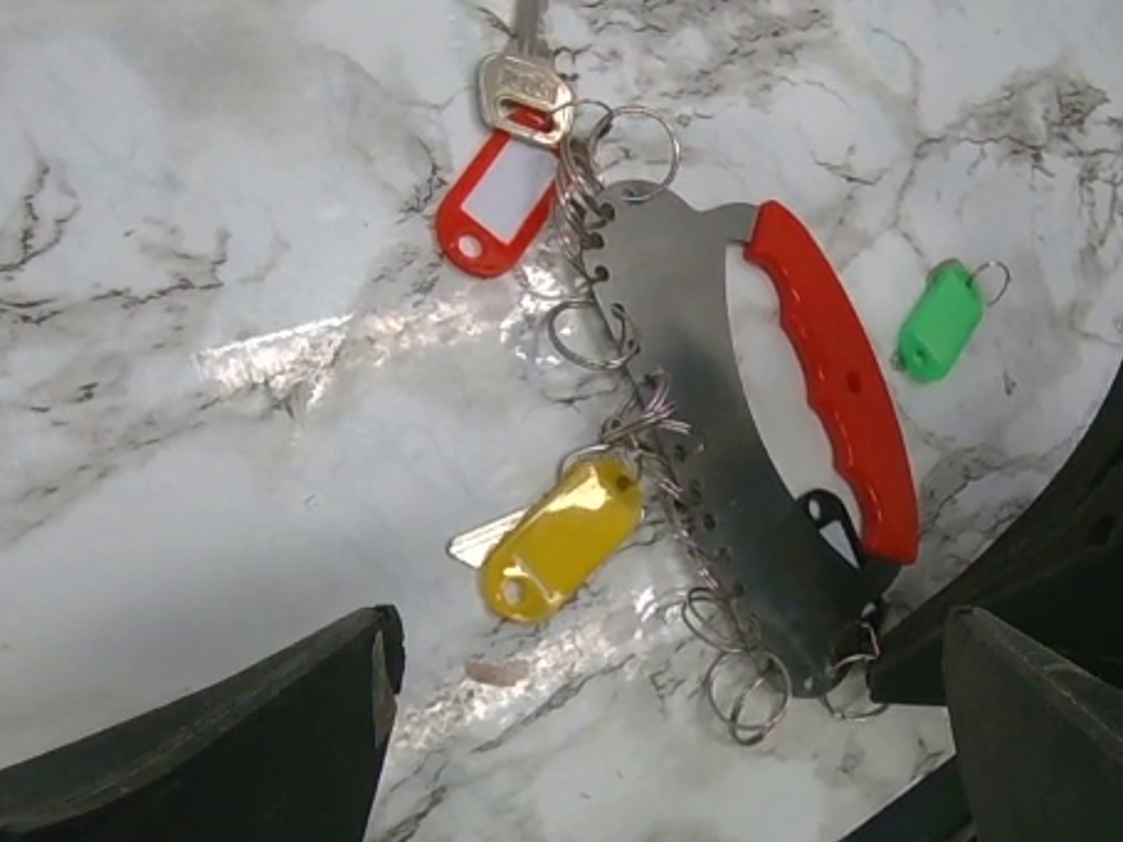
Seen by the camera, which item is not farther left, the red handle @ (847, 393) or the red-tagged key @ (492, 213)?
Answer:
the red handle
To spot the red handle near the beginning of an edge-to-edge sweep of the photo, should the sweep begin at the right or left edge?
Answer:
right
